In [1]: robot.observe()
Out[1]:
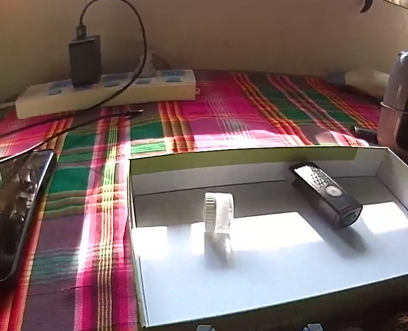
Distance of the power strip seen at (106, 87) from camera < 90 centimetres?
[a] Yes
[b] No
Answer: a
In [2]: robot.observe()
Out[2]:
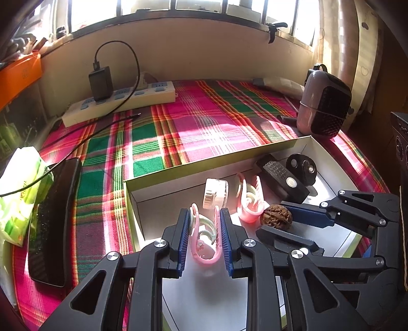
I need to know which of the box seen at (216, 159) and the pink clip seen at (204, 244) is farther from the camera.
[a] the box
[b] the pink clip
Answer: a
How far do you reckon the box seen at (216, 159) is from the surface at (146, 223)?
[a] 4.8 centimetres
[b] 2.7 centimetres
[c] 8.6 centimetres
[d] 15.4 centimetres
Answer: c
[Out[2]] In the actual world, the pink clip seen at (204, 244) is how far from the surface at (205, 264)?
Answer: 1.5 centimetres.
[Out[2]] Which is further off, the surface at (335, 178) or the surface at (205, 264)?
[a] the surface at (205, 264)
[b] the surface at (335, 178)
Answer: b
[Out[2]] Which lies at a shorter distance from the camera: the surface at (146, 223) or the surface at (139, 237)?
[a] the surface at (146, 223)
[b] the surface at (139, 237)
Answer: b
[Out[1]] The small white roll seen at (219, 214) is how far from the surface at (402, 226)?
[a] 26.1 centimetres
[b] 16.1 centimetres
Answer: b
